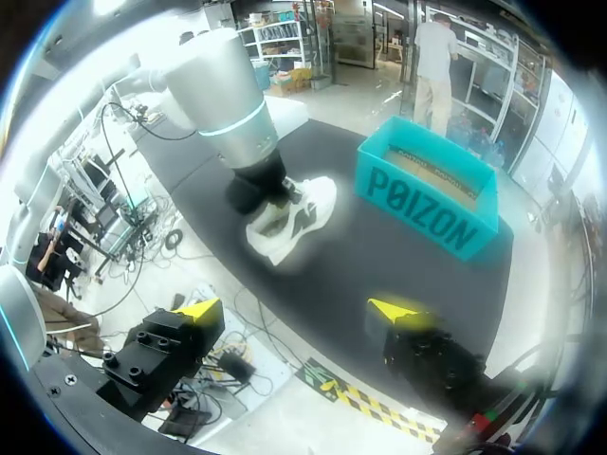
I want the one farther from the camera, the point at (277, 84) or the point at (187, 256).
The more distant is the point at (277, 84).
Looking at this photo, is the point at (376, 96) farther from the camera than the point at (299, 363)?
Yes.
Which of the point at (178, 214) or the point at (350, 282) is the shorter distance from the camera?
The point at (350, 282), by the look of it.
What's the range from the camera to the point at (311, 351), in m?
That's 0.99 metres.
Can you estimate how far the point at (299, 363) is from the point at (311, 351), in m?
0.10 metres
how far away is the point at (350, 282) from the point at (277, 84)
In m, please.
3.43 metres or so.
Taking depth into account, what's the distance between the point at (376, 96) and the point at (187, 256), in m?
Best guess: 3.56 metres.
